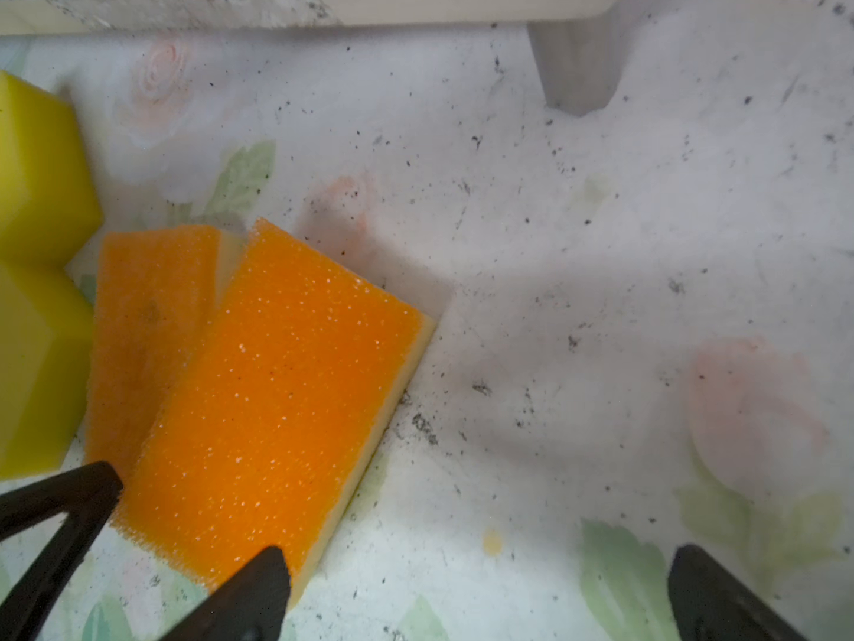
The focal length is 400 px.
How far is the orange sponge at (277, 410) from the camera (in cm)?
13.1
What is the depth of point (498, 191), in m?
0.143
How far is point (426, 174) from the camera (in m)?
0.153
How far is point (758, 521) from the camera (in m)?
0.110
